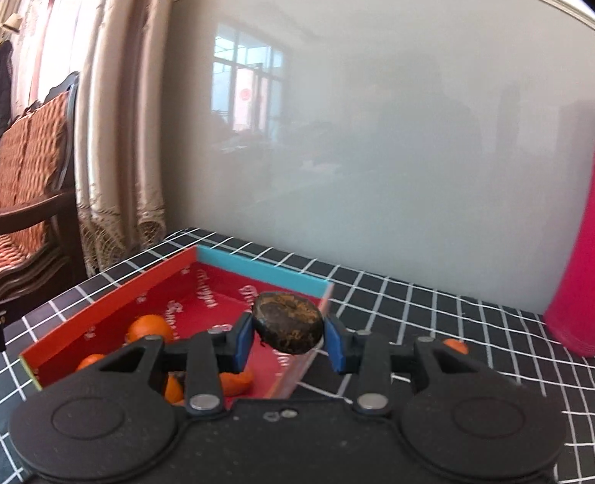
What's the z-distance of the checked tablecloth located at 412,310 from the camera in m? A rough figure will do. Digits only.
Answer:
0.35
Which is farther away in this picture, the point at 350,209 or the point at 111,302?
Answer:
point at 350,209
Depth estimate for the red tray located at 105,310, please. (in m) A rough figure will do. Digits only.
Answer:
0.21
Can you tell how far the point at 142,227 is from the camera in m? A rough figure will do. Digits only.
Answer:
0.55
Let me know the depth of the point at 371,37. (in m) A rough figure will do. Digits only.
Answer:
0.35
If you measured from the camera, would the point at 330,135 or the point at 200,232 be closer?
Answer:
point at 330,135
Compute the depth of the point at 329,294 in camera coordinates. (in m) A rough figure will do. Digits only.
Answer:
0.26
